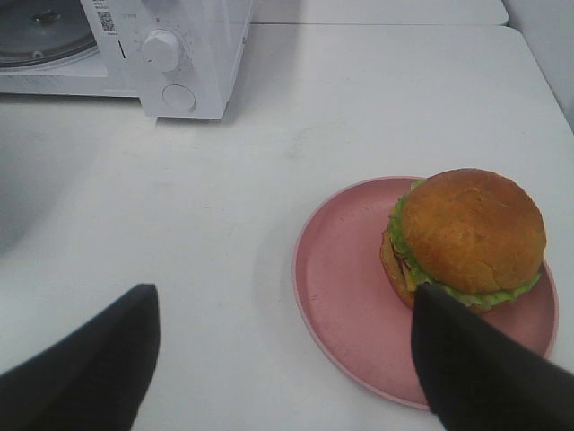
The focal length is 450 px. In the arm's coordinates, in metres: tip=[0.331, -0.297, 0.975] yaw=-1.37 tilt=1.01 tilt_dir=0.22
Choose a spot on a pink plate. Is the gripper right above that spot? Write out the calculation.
Pink plate: pixel (349, 296)
Spot straight below the gripper: below the picture
Error right in the picture ≈ 0.052 m
Error up in the picture ≈ 0.115 m
Picture right, in the arm's axes = (cos(yaw), sin(yaw)) = (cos(-1.37), sin(-1.37)) = (0.199, -0.980)
Picture up, in the arm's axes = (-sin(yaw), cos(yaw)) = (0.980, 0.199)
Move = error right × picture right + error up × picture up = 0.052 × (0.199, -0.980) + 0.115 × (0.980, 0.199) = (0.123, -0.028) m
Goal = tip + move = (0.331, -0.297) + (0.123, -0.028) = (0.454, -0.325) m
Distance to move = √(0.123² + (-0.028)²) = 0.126 m
Lined up (within 0.02 m)? 0.126 ≥ 0.02, so no
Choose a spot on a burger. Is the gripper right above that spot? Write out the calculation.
Burger: pixel (471, 233)
Spot straight below the gripper: below the picture
Error right in the picture ≈ 0.127 m
Error up in the picture ≈ 0.120 m
Picture right, in the arm's axes = (cos(yaw), sin(yaw)) = (cos(-1.37), sin(-1.37)) = (0.199, -0.980)
Picture up, in the arm's axes = (-sin(yaw), cos(yaw)) = (0.980, 0.199)
Move = error right × picture right + error up × picture up = 0.127 × (0.199, -0.980) + 0.120 × (0.980, 0.199) = (0.143, -0.101) m
Goal = tip + move = (0.331, -0.297) + (0.143, -0.101) = (0.474, -0.398) m
Distance to move = √(0.143² + (-0.101)²) = 0.175 m
Lined up (within 0.02 m)? 0.175 ≥ 0.02, so no
